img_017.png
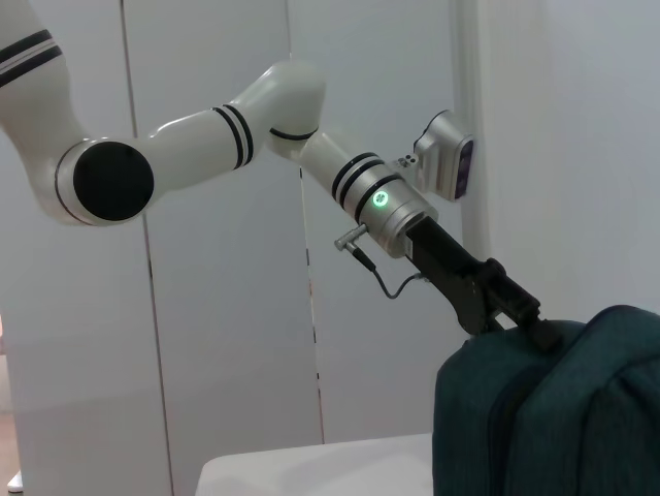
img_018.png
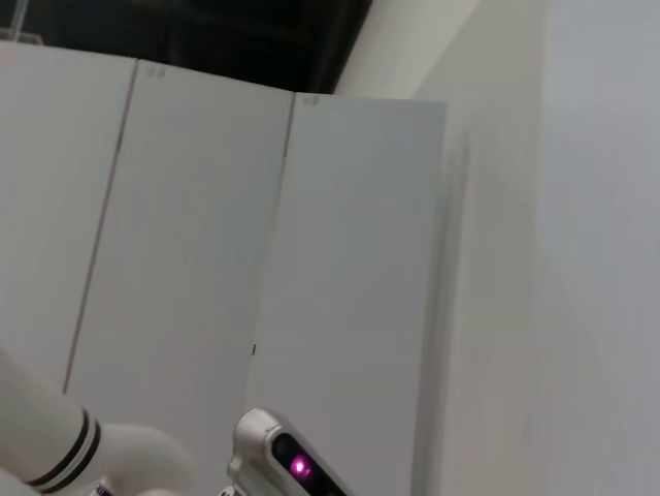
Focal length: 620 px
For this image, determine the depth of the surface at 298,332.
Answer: 4.7 ft.
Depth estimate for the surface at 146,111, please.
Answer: 4.9 ft.
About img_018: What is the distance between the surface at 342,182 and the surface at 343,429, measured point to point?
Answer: 1.8 ft.
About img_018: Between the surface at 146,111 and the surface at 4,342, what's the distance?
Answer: 2.0 ft.
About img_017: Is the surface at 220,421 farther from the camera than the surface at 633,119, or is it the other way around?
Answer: The surface at 220,421.
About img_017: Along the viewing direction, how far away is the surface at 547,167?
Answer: 3.4 ft.
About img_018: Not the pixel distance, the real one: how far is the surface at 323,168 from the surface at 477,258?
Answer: 1.5 ft.
